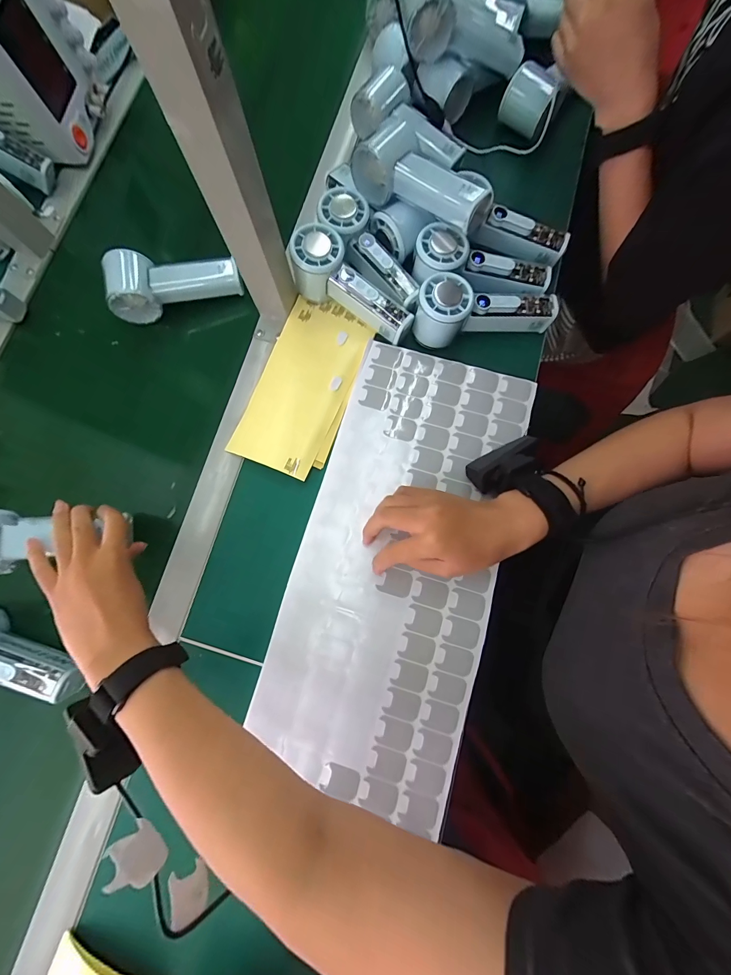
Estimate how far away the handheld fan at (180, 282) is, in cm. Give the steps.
Edges: (103, 282), (243, 294)
True size ≈ 16.5 cm
Apparent size = √((243 − 103)² + (294 − 282)²) = 141 px
Focal length ≈ 350 px
Distance = focal length × true size / apparent size = 350 × 16.5 / 141 = 41.0 cm
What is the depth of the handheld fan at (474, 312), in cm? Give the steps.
Edges: (418, 293), (555, 317)
True size ≈ 15.5 cm
Apparent size = √((555 − 418)² + (317 − 293)²) = 139 px
Distance = focal length × true size / apparent size = 350 × 15.5 / 139 = 39.0 cm
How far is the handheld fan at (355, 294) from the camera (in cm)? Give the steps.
Edges: (293, 233), (396, 345)
True size ≈ 17.6 cm
Apparent size = √((396 − 293)² + (345 − 233)²) = 152 px
Distance = focal length × true size / apparent size = 350 × 17.6 / 152 = 40.5 cm
